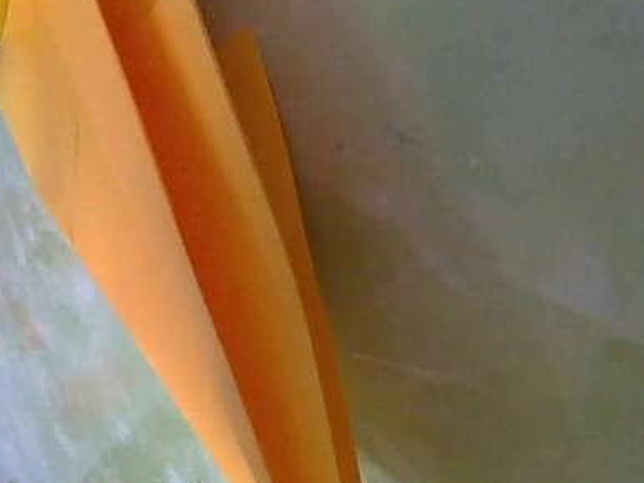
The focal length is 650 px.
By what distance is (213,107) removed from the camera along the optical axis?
82 mm

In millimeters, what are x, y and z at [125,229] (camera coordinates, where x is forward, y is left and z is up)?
(121, 38, 2)

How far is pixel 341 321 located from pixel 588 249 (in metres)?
0.039

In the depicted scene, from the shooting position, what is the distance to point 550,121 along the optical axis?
65 millimetres

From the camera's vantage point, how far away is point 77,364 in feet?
0.600

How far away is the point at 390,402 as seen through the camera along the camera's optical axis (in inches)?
3.70

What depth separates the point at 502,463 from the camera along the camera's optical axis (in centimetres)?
8.4

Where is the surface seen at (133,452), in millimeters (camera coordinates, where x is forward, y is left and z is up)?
(175, 53, -60)

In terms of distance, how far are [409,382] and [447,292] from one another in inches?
0.66

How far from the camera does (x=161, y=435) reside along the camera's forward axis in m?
0.158

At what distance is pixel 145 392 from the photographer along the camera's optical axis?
0.509 feet

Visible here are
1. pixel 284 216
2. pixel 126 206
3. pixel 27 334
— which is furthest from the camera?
pixel 27 334

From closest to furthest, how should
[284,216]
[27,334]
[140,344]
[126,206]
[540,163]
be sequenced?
[540,163], [284,216], [126,206], [140,344], [27,334]

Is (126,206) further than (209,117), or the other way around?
(126,206)

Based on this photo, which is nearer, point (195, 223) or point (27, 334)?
point (195, 223)

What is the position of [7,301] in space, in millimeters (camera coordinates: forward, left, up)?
(213, 109, -21)

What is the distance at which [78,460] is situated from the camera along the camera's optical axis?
0.218 metres

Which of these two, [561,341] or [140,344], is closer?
[561,341]

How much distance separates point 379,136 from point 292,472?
0.045 m

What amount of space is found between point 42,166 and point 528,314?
0.386ft

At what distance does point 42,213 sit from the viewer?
162 mm

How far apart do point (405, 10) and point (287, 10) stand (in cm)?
1.8

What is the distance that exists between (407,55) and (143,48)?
36 mm
